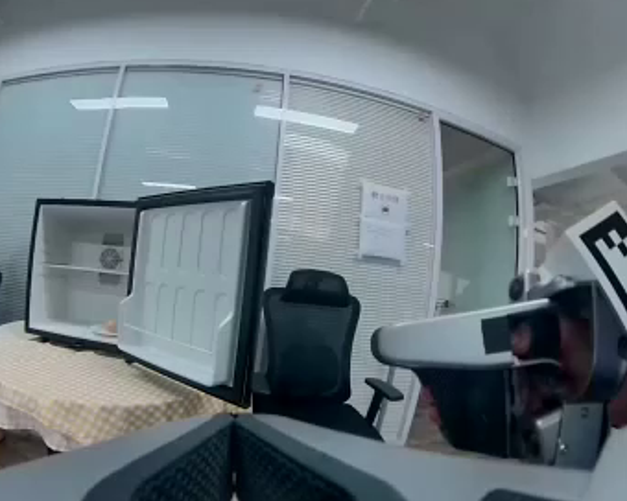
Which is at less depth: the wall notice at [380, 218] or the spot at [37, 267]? The spot at [37, 267].
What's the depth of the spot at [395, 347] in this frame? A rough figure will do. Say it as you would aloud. Seven inches.
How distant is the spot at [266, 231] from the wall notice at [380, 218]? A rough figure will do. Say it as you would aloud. Fifty-six inches.
